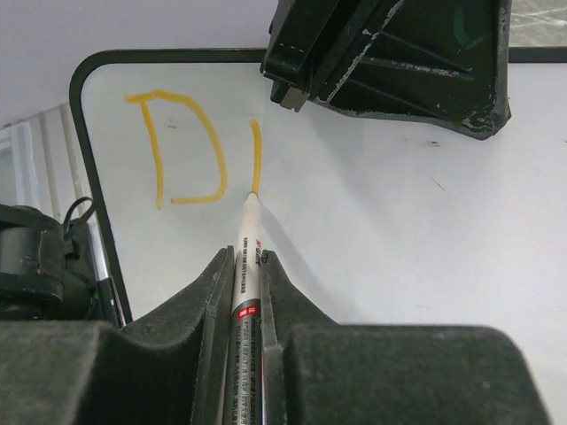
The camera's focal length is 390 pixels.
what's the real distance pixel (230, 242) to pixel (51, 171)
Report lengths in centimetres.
38.4 cm.

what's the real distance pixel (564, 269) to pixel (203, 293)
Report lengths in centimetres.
17.8 cm.

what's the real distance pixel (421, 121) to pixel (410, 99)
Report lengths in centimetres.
1.8 cm.

